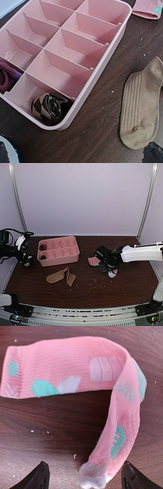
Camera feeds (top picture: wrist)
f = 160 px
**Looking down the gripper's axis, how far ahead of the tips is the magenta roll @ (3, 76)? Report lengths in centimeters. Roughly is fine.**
18 cm.

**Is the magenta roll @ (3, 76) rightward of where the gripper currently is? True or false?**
False.

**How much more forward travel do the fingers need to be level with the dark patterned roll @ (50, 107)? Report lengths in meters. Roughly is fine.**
0.14 m.

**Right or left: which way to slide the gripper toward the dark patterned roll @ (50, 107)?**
Left.

